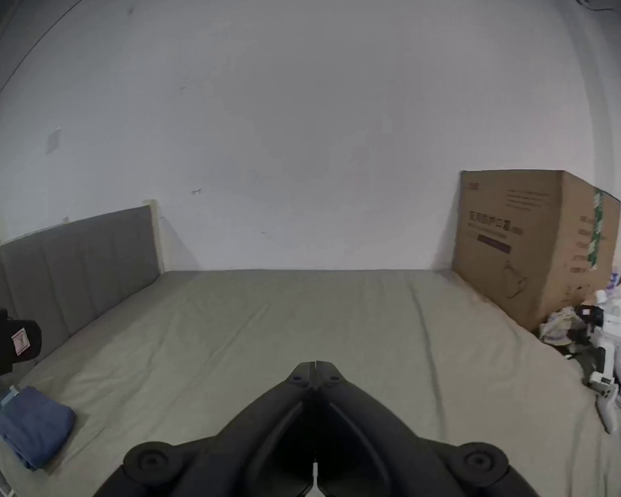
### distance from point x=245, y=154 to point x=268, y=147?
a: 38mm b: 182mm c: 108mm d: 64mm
c

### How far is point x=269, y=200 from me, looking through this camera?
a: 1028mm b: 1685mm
a

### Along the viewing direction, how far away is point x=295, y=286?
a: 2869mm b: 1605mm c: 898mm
c

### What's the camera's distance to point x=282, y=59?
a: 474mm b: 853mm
b

